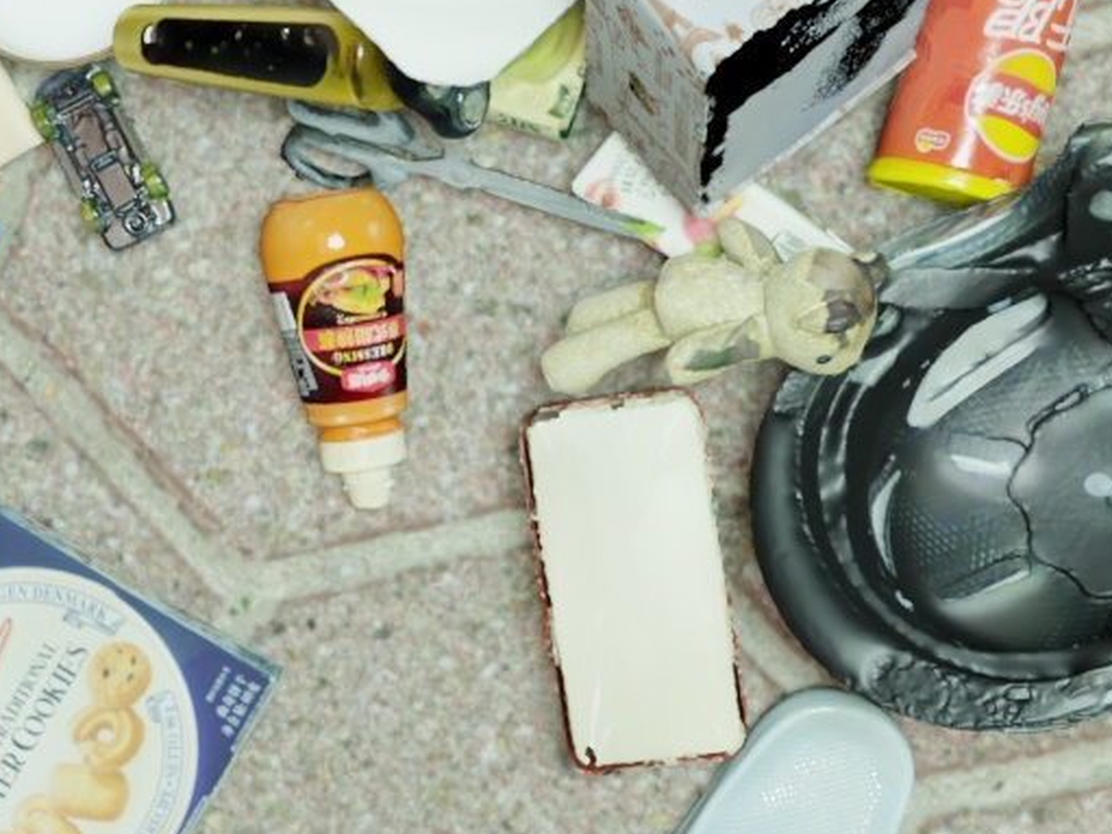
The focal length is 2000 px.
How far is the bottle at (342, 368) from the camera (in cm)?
92.6
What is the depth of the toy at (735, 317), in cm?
85.8
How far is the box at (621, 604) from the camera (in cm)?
90.6
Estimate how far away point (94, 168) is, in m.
0.925
